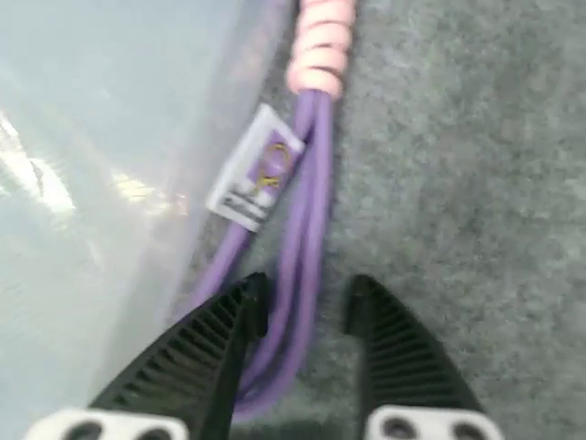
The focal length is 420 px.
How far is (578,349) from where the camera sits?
0.428 feet

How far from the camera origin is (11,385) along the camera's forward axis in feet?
0.458

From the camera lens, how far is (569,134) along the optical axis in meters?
0.134

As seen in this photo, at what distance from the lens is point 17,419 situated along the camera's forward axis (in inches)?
5.48

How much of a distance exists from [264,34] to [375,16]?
0.125 feet

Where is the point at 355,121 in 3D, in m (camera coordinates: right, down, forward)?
(0.021, -0.033, 0.141)

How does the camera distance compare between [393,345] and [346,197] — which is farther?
[346,197]

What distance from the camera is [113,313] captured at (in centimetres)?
14.0

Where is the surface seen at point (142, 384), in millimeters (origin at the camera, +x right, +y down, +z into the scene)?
(-31, 34, 87)

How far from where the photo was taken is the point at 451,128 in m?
0.136

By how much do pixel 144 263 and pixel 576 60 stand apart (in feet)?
0.509

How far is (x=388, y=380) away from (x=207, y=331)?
0.146 ft

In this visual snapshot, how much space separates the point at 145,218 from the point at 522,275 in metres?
0.125

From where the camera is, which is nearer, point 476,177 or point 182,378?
point 182,378

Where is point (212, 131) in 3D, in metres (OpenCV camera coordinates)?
(-0.028, -0.030, 0.143)

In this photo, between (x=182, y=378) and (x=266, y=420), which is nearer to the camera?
(x=182, y=378)

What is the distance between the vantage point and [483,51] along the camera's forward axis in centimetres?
13.8

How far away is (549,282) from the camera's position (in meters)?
0.135

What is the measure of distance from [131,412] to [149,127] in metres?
0.096

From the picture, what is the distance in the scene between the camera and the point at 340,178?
141 millimetres

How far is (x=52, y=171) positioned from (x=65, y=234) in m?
0.022
